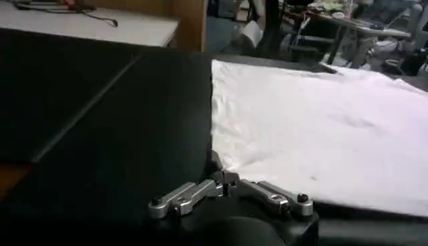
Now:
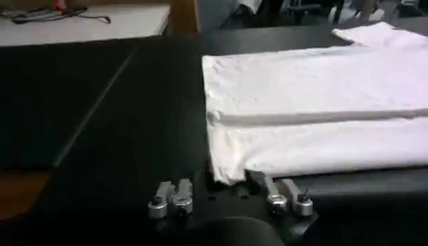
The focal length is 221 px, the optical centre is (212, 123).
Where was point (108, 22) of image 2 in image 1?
[115, 25]
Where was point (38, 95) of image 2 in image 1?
[28, 83]
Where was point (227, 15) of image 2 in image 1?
[228, 43]
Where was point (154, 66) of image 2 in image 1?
[157, 76]
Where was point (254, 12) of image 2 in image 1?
[254, 45]
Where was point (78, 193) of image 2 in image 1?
[55, 197]
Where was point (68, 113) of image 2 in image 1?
[58, 108]
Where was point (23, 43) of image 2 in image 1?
[21, 28]
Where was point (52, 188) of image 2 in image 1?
[25, 187]
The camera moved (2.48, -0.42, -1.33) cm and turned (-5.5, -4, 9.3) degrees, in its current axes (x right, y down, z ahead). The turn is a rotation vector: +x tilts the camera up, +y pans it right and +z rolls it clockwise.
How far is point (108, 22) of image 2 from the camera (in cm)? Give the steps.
In image 1: (115, 25)
Lens distortion: small
Without the rotation = (115, 25) rotated by (5.5, 4, -9.3) degrees = (113, 18)
Parallax in x = 113 − 108 = 5 px, too small to triangulate
Estimated depth ≈ 88.0 cm
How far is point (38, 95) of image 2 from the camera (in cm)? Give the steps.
In image 1: (28, 83)
Lens distortion: small
Without the rotation = (28, 83) rotated by (5.5, 4, -9.3) degrees = (45, 92)
Parallax in x = 45 − 38 = 7 px, too small to triangulate
Estimated depth ≈ 45.1 cm
